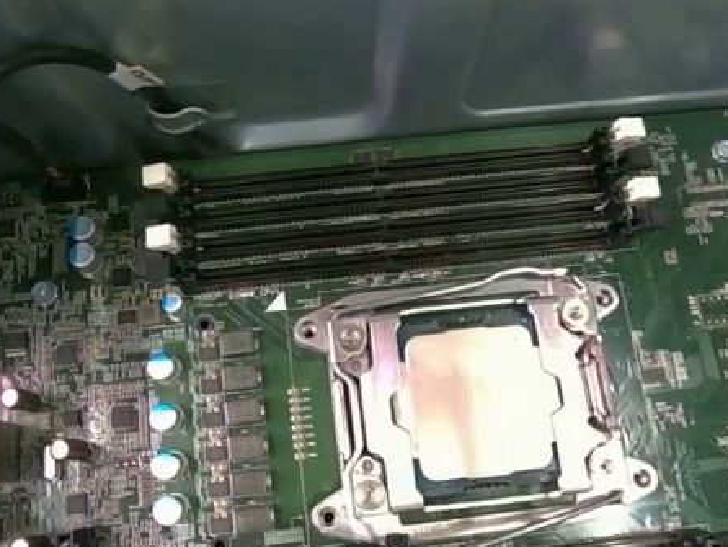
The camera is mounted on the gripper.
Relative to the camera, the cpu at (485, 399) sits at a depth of 18.9 centimetres.
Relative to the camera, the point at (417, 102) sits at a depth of 20.7 centimetres.
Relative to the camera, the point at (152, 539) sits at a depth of 18.0 centimetres.
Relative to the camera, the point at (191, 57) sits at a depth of 17.6 centimetres.
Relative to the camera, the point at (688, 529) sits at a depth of 18.5 centimetres.
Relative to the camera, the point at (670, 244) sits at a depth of 21.5 centimetres.
